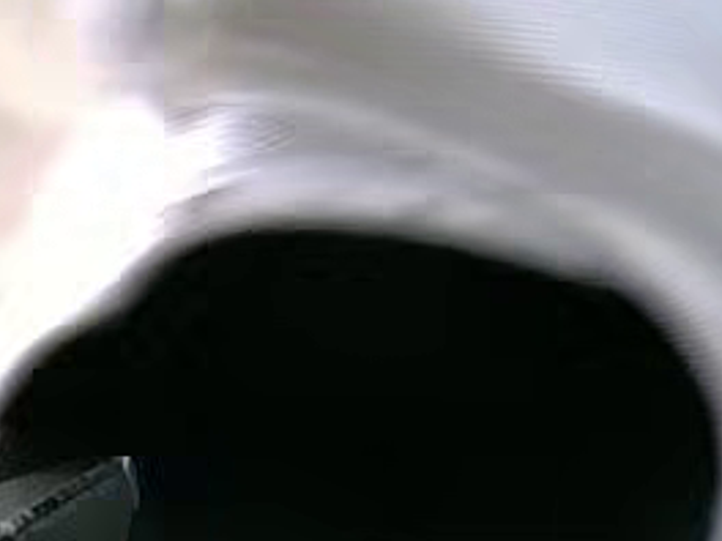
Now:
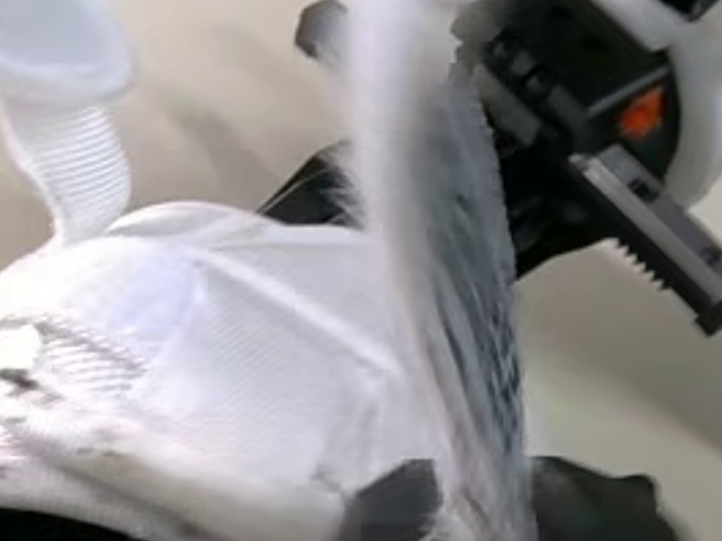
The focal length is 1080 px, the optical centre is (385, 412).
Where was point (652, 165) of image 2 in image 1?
out of view
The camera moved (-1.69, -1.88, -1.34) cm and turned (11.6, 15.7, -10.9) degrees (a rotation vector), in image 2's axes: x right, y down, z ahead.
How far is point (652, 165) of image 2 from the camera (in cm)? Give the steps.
Match in image 1: out of view, so can't triangulate
Estimated depth ≈ 22.0 cm
